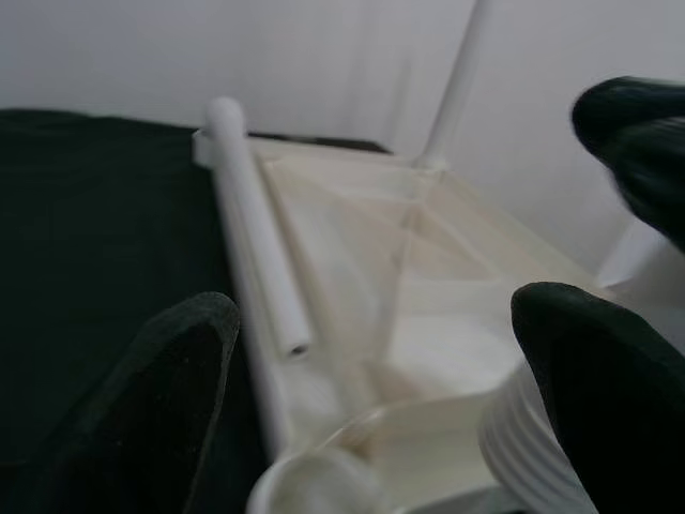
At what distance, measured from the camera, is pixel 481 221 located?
477mm

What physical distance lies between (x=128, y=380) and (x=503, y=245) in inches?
16.65

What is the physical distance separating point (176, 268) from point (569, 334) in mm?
311

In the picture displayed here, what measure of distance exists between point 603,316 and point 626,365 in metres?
0.012

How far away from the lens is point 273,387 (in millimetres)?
250

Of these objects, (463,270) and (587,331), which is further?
(463,270)

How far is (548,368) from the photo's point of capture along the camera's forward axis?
0.084 meters

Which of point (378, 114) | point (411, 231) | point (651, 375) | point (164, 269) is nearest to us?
point (651, 375)

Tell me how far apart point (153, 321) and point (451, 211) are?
44.4cm

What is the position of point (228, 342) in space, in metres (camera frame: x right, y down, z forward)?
(-0.025, 0.018, 0.093)

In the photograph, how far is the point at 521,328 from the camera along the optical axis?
3.78 inches

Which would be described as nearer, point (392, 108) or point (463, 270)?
point (463, 270)

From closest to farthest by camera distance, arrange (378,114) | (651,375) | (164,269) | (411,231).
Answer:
(651,375) < (164,269) < (411,231) < (378,114)

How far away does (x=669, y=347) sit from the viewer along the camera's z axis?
0.067 m

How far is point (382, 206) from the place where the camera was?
0.489 m

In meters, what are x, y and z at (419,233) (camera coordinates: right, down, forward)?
(0.076, -0.023, 0.457)

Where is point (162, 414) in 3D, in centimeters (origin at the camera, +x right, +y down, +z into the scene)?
(-2.9, 2.5, 6.9)

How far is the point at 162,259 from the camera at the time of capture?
0.344 meters

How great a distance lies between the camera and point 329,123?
76.9 cm

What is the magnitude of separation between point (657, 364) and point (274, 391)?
0.696ft

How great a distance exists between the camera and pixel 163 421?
0.226 ft

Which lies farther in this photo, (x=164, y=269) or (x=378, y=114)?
(x=378, y=114)
